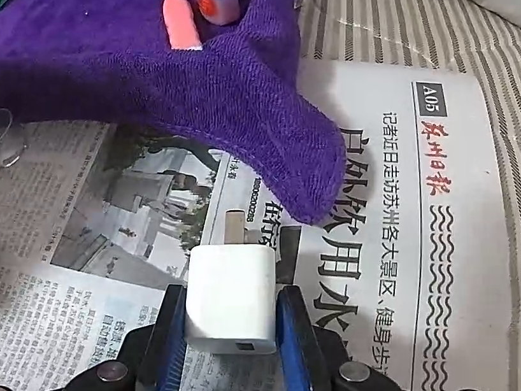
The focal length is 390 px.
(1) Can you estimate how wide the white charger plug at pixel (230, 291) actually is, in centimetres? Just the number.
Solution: 2.4
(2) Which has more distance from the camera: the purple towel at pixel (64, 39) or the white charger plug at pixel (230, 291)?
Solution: purple towel
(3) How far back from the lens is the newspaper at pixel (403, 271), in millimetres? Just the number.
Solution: 123
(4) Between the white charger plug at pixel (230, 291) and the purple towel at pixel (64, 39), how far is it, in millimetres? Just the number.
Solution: 207
